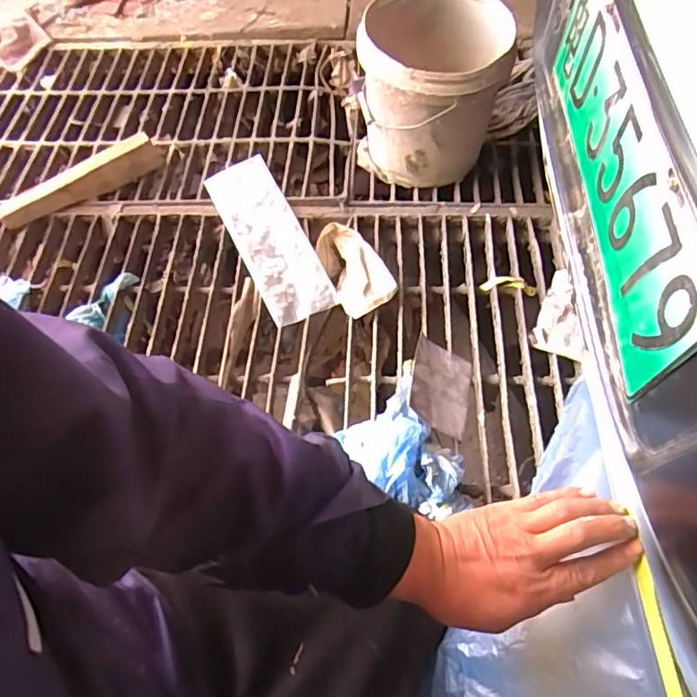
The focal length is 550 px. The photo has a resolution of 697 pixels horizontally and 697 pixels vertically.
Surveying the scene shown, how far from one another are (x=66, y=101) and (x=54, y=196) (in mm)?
369

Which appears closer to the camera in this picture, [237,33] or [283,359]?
[283,359]

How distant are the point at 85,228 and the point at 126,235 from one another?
0.086 m

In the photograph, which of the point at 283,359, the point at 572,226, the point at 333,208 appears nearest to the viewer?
the point at 572,226

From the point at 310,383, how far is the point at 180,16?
1.106 metres

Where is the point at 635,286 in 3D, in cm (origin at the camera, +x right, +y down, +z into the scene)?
(23.5, -5.1, 43.9)

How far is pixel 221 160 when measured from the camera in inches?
47.88

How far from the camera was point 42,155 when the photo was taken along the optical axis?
1.270m

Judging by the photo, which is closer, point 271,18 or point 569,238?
point 569,238

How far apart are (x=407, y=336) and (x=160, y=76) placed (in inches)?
35.32

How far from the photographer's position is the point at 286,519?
0.362m

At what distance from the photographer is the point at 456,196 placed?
1.111m

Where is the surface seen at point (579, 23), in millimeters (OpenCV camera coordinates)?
(248, -348, 575)

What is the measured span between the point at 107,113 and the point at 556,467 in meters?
1.259

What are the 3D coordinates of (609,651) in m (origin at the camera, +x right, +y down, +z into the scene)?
(0.207, 0.239, 0.428)

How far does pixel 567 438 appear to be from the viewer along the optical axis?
563mm

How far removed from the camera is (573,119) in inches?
23.40

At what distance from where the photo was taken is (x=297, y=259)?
1028 millimetres

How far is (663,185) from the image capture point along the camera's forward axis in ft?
1.336

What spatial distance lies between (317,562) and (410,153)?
82.8 cm

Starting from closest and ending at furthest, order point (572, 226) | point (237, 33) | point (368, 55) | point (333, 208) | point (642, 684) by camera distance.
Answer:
point (642, 684), point (572, 226), point (368, 55), point (333, 208), point (237, 33)

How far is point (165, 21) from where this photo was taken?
4.920ft
